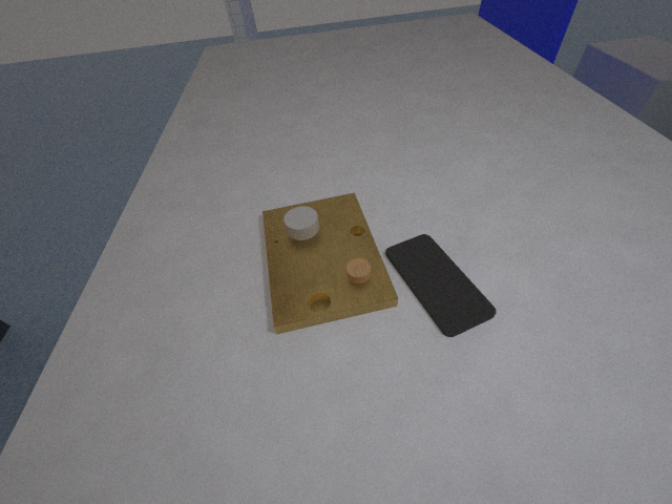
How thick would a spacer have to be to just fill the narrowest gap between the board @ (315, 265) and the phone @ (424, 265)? roughly 1.1 centimetres
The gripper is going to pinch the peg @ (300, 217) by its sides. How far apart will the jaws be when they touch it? roughly 4.8 centimetres
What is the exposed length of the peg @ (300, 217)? roughly 2.2 centimetres
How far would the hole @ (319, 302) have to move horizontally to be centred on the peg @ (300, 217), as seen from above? roughly 13.2 centimetres
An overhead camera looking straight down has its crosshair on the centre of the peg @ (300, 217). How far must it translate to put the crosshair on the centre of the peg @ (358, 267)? roughly 11.8 centimetres
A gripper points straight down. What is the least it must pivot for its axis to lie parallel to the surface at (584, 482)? roughly 90 deg
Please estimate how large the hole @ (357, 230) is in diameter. roughly 2.1 centimetres
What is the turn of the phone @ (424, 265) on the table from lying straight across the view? roughly 67 deg
